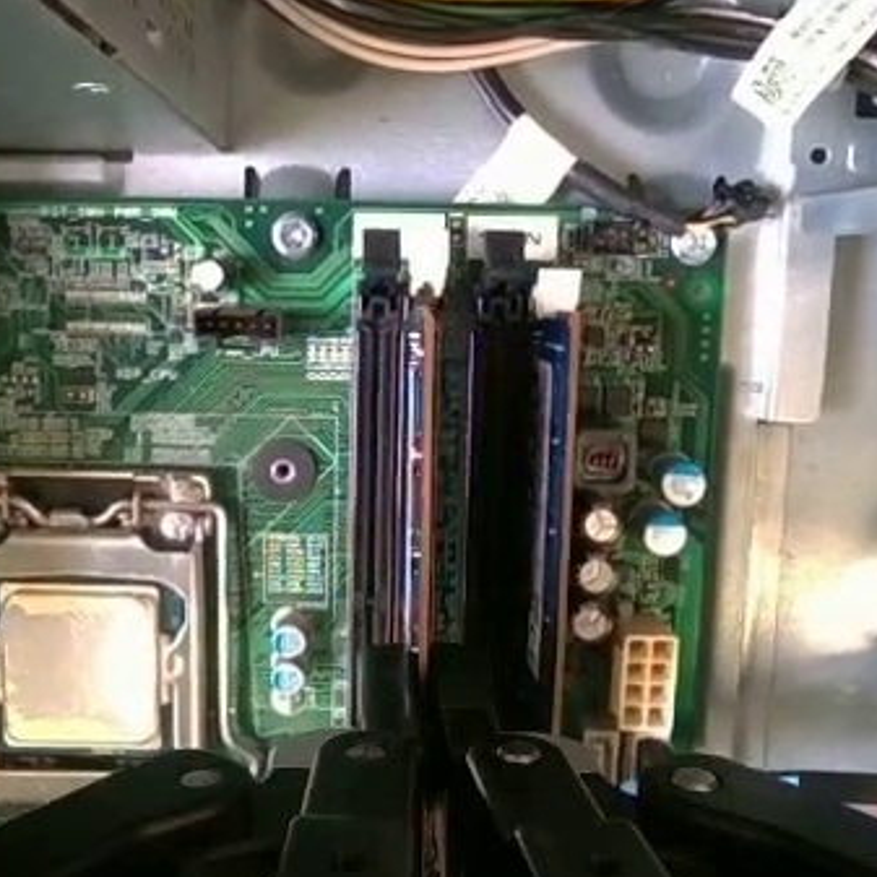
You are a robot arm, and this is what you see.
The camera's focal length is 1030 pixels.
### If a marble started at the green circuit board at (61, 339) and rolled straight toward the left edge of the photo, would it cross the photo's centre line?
No.

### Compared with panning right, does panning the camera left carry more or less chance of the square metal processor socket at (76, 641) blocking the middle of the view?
More.

